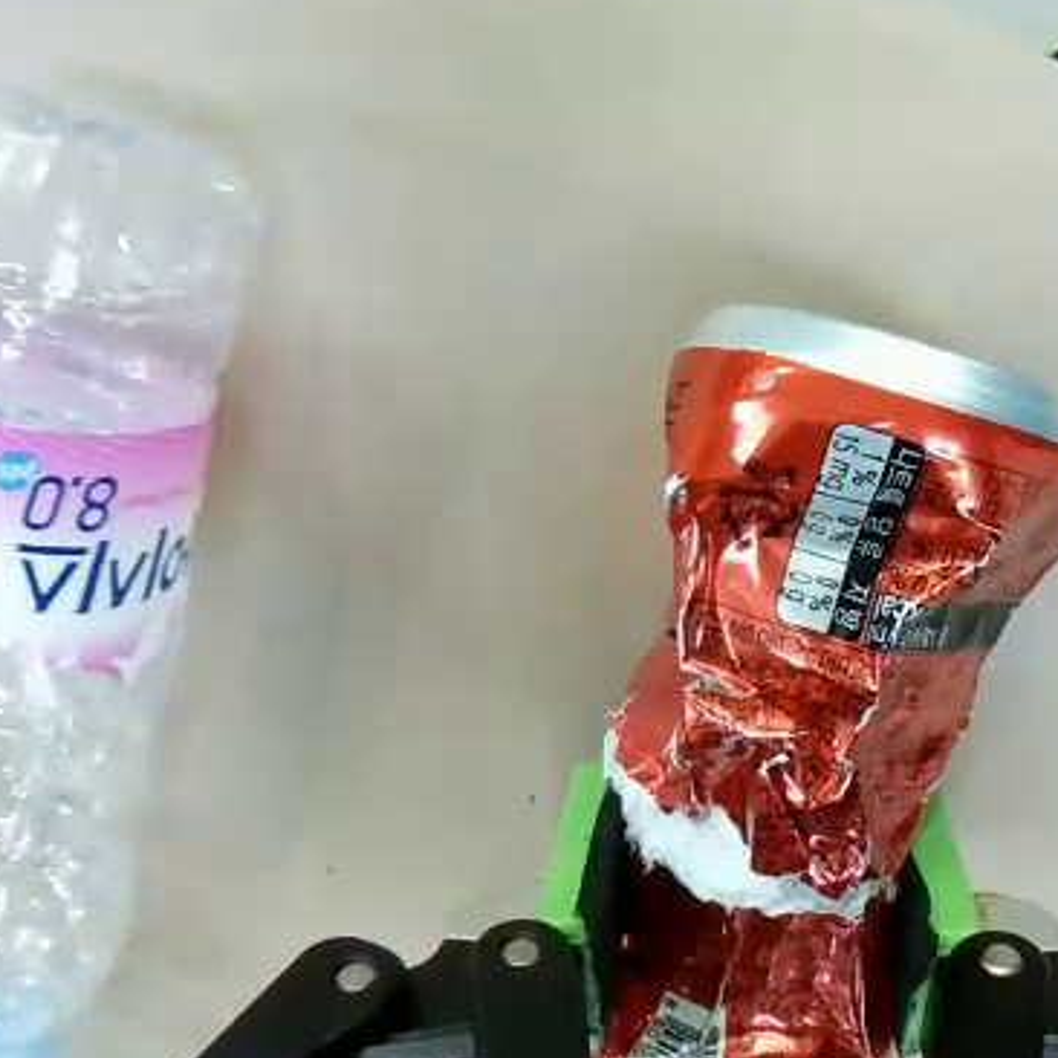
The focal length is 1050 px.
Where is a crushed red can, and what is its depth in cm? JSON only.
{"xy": [877, 484], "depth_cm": 10.9}
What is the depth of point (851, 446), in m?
0.108
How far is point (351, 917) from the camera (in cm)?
17.7
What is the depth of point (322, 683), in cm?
16.4
